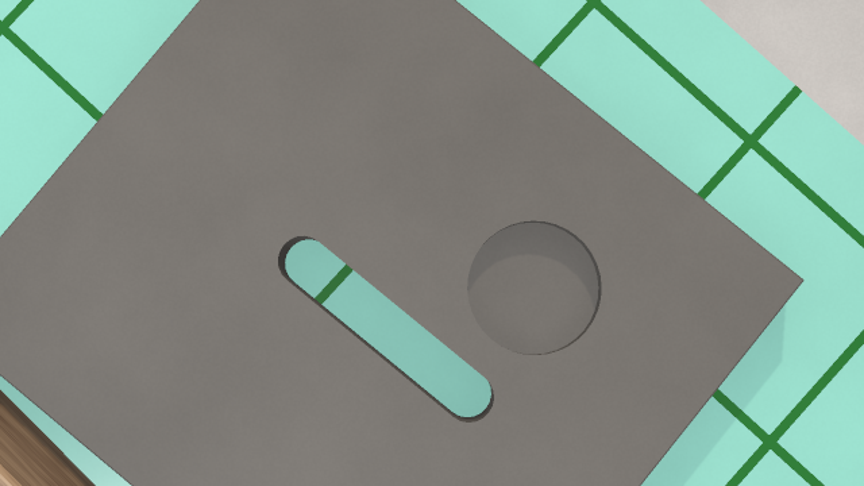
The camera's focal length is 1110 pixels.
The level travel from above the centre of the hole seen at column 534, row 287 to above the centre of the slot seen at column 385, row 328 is 1.6in.
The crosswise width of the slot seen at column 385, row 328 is 0.5in.
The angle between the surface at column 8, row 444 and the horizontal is 90 degrees.
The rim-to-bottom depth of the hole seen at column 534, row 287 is 0.2in.
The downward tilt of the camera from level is 86 degrees.
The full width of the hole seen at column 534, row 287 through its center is 1.4in.
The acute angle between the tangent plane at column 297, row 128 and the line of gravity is 90 degrees.
